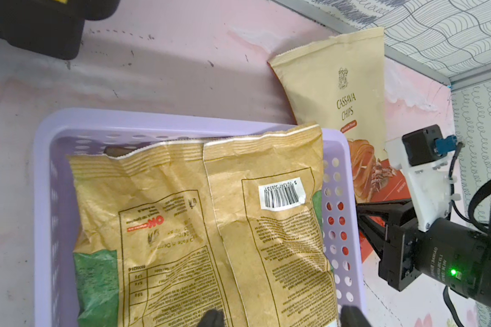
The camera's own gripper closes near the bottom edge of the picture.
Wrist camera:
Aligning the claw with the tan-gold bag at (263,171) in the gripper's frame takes 2 cm left and 3 cm down.
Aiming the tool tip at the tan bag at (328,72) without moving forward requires 6 cm right and 1 cm up.
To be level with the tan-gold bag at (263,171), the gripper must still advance 15 cm.
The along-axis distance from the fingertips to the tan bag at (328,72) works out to 35 cm.
